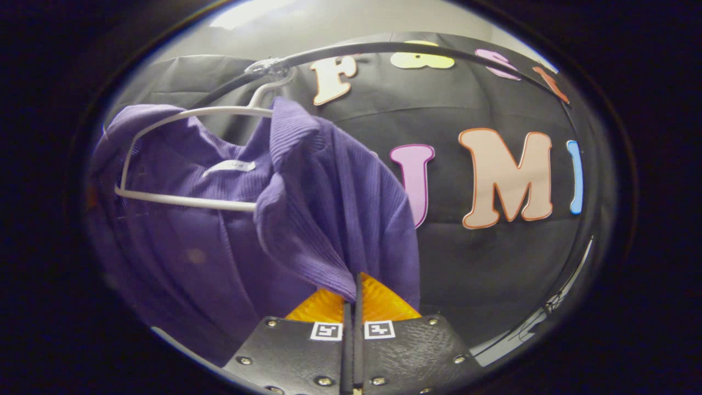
Length of the straight line joining the surface at (467, 129) and the surface at (312, 174)?
Roughly 45.7 centimeters.

Which is the more distant of the surface at (312, 174) and the surface at (414, 148)?
The surface at (414, 148) lies farther out.

Is the camera more than 100 centimeters away from the surface at (444, 202)?
No.

which one closer to camera, the surface at (479, 134) or the surface at (397, 88)?
The surface at (479, 134) is closer to the camera.

How far is the surface at (414, 148) to the surface at (397, 88)?
roughly 25.4 centimeters

